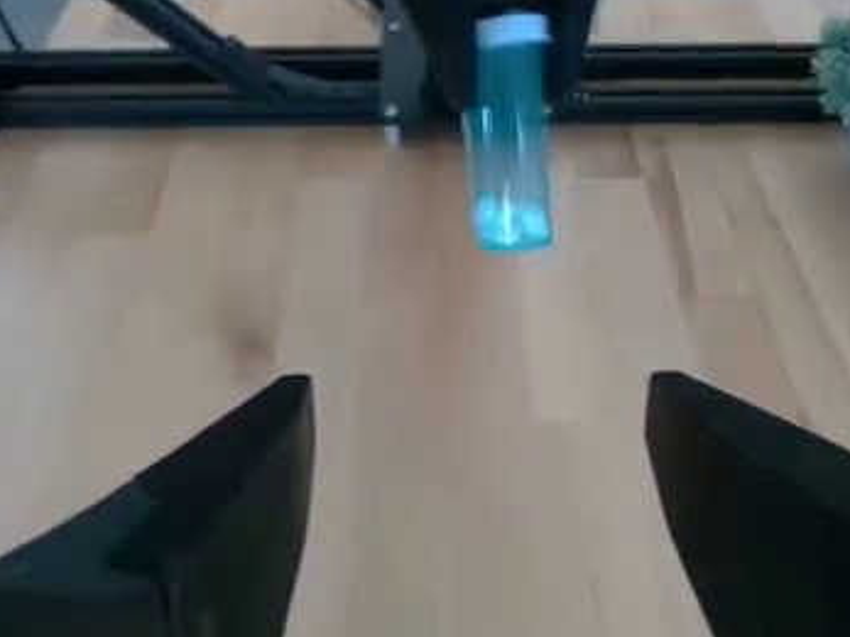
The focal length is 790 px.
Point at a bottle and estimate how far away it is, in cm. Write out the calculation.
Location: (508, 121)
Opposite edges: (506, 16), (509, 251)
Size in the image = sqrt((509 - 506)^2 + (251 - 16)^2) = 235 px
True size ≈ 6.1 cm
Depth = focal length * true size / size in the image = 790 * 6.1 / 235 = 20.5 cm
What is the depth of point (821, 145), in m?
0.559
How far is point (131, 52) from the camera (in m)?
0.603
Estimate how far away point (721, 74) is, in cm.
60.4
